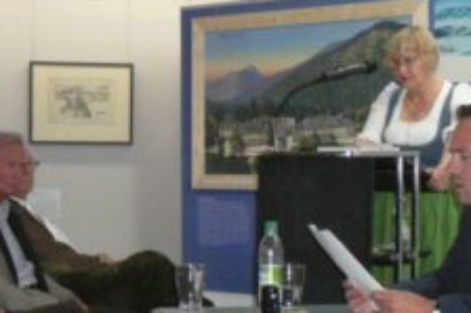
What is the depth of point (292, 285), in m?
3.159
